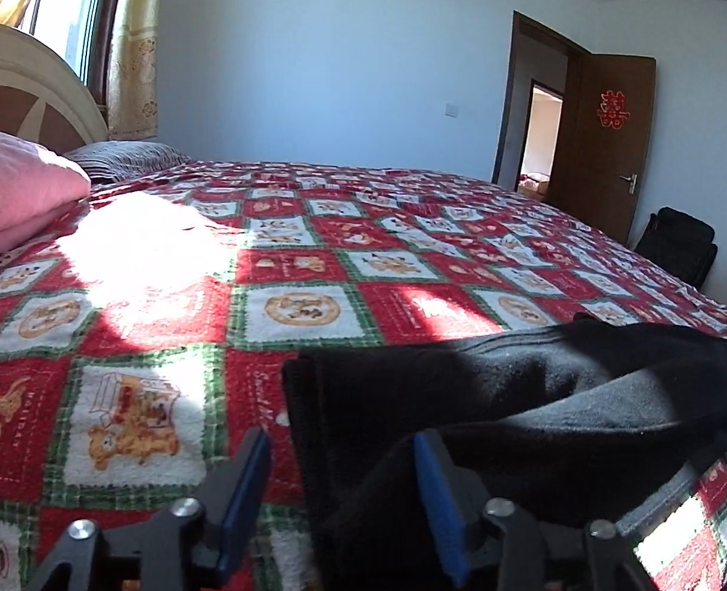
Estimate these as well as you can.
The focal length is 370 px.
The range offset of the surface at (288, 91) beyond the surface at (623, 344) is 180.4 centimetres.
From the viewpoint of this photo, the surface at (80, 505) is 9.9 centimetres away.
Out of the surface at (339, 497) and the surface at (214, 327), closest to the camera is the surface at (339, 497).
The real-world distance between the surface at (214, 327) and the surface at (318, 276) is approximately 11.4 centimetres.
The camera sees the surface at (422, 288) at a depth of 31.1 centimetres.
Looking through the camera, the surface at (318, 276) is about 30.6 centimetres away.
